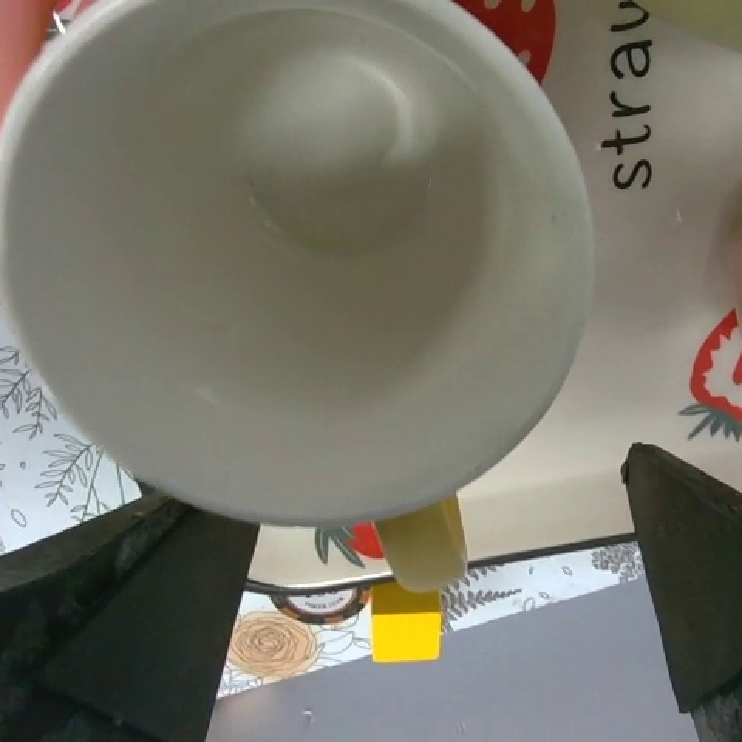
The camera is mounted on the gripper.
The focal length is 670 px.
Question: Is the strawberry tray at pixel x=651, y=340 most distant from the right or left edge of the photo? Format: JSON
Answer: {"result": "left"}

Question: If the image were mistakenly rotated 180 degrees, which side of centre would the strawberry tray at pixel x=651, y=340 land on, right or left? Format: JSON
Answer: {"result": "left"}

